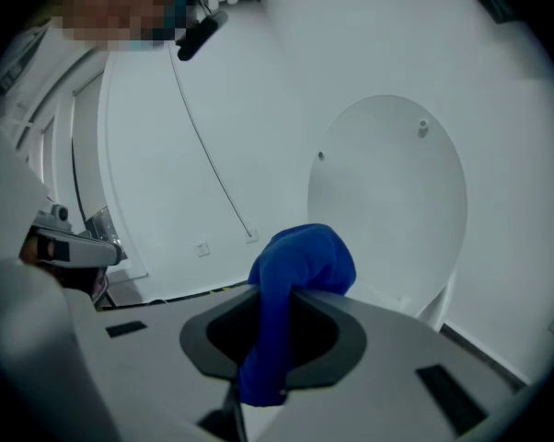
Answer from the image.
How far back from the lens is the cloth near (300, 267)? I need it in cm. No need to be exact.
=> 10 centimeters
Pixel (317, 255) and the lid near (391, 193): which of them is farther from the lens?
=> the lid near (391, 193)
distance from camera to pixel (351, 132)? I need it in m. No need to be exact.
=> 0.25 meters
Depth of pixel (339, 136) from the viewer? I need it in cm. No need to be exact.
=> 28 centimeters
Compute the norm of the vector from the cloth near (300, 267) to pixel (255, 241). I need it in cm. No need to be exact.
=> 84 centimeters
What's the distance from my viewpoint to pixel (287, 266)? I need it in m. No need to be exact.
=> 0.10 meters
